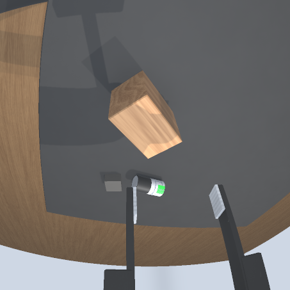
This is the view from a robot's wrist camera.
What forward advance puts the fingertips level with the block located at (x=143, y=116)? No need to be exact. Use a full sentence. The fingertips would come level with the block located at (x=143, y=116) after a forward move of 11 centimetres.
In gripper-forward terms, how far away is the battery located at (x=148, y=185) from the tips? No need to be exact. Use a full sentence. Projected onto the approach axis, the distance from the fingertips to the battery located at (x=148, y=185) comes to 15 centimetres.
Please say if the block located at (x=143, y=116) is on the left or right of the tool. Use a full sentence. The block located at (x=143, y=116) is positioned to the gripper's left.
